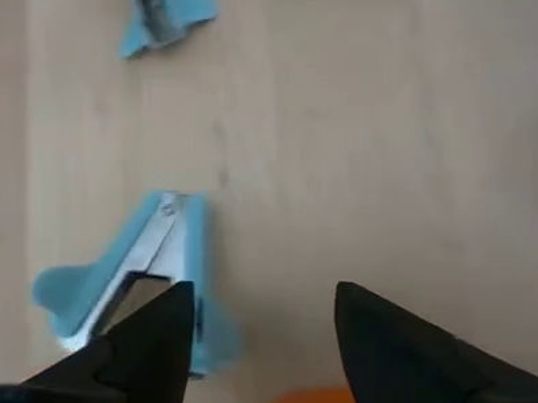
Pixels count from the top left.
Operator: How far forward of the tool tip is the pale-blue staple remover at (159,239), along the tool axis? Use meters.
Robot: Around 0.023 m to go.
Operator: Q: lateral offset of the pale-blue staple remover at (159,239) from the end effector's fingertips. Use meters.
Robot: Roughly 0.029 m left.
